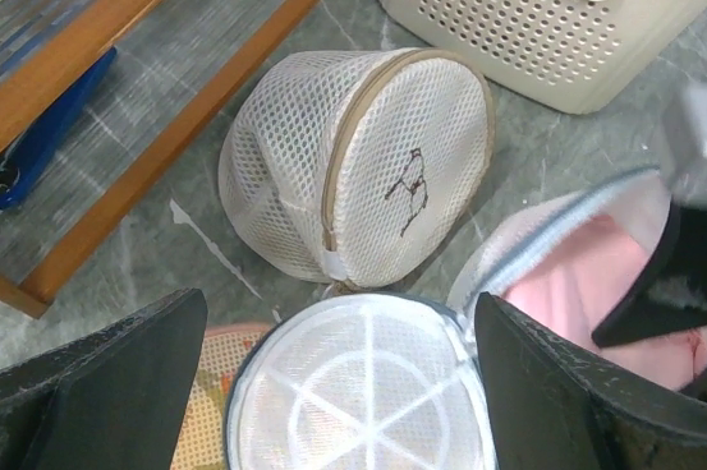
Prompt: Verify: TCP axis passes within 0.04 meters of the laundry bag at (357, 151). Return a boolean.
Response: False

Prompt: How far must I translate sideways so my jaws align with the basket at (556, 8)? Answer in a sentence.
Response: Compared with the fingertips, the basket at (556, 8) sits off to the side by 14.0 centimeters to the right.

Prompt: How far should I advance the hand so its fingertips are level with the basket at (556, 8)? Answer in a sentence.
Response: Counting only the direction the gripper points, the basket at (556, 8) is ahead of the jaw tips by 29.0 centimeters.

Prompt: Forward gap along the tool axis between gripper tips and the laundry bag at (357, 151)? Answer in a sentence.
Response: The remaining forward travel before the fingers are even with the laundry bag at (357, 151) is 13.7 centimeters.

